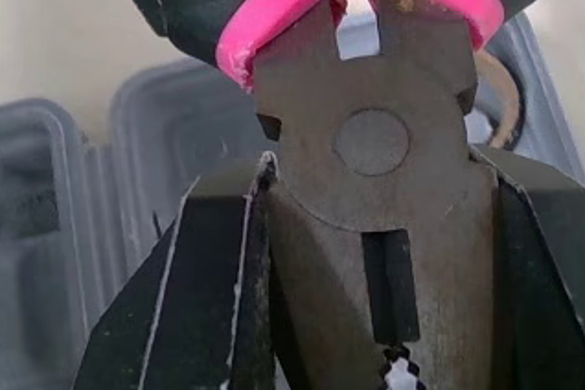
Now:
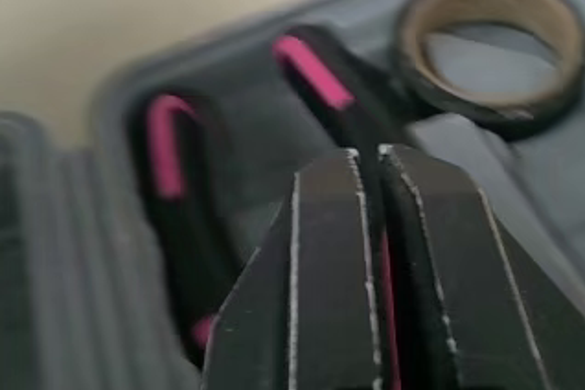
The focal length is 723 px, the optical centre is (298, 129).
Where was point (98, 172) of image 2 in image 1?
[115, 169]
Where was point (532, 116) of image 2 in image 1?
hidden
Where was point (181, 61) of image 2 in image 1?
[189, 77]
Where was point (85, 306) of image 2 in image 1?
[99, 285]
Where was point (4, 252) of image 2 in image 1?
[42, 214]
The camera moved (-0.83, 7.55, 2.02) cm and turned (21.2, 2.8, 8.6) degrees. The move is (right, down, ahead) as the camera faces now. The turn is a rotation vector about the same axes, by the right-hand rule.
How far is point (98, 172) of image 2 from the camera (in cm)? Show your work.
Same point in image 1: (115, 169)
Lens distortion: small
Corrected for the turn = (115, 169) rotated by (-21.2, -2.8, -8.6) degrees = (86, 493)
Shift in y = 493 - 172 = 321 px
Pixels from centre = 493 - 129 = 364 px
Depth = (focal length * move down - pixels from centre * move ahead) / shift = (723 * 7.55 - 364 * 2.02) / 321 = (5458.65 - 735.28) / 321 = 4723.37 / 321 = 14.7 cm
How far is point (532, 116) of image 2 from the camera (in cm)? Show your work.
Same point in image 1: hidden, so can't triangulate
Estimated depth ≈ 14.5 cm
